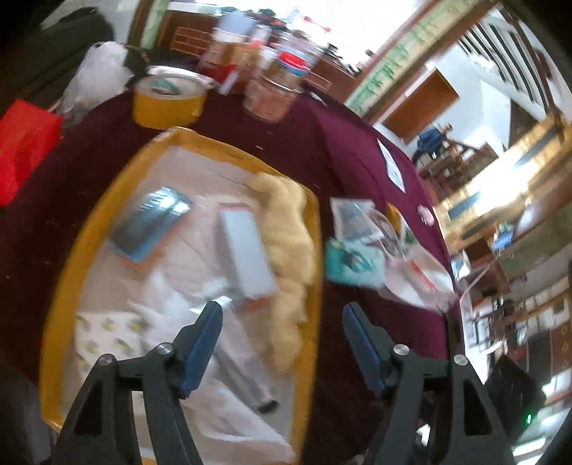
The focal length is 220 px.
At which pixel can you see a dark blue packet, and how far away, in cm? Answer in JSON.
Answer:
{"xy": [150, 222], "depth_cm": 15.8}

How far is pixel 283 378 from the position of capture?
6.19 inches

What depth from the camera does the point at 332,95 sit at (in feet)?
3.446

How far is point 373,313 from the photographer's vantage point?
0.901ft

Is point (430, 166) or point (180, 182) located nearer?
point (180, 182)

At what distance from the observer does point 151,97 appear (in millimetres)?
203

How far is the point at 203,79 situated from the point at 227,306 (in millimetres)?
424

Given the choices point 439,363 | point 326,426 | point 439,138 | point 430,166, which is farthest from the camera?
point 430,166

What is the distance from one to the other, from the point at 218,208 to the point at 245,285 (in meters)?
0.103

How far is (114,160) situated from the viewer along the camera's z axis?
0.617ft

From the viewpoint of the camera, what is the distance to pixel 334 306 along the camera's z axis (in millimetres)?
248

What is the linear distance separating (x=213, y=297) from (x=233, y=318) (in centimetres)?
2.3

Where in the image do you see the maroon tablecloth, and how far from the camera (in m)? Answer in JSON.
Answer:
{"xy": [343, 150], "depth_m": 0.463}

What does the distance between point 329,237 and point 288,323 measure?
0.516 feet

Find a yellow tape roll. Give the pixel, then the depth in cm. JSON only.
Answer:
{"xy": [167, 100], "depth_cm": 21.4}

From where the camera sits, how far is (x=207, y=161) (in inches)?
9.10

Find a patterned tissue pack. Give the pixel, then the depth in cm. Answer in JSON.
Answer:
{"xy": [104, 339], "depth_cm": 10.1}

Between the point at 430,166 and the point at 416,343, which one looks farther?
the point at 430,166

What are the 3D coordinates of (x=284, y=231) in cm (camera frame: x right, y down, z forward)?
(0.2, -1.4, 20.4)

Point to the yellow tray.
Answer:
[74,273]

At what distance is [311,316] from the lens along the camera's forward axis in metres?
0.181

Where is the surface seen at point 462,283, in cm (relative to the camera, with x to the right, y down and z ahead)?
(243.9, 50.2, 220.7)

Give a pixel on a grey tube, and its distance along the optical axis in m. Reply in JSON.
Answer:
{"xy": [247, 383], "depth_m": 0.139}
